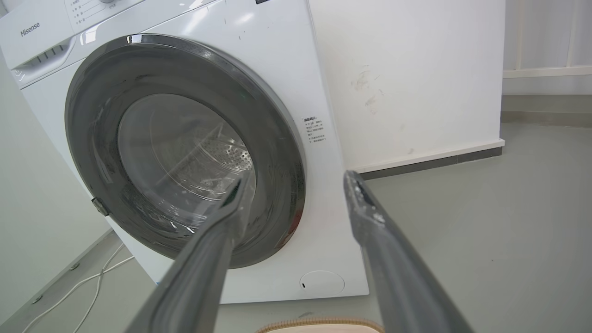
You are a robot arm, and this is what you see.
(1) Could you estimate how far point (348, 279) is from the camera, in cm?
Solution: 59.6 cm
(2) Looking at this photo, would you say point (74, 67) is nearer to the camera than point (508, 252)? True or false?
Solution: True
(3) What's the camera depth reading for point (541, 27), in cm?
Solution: 107.0 cm
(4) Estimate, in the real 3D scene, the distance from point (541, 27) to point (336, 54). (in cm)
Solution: 112.7 cm
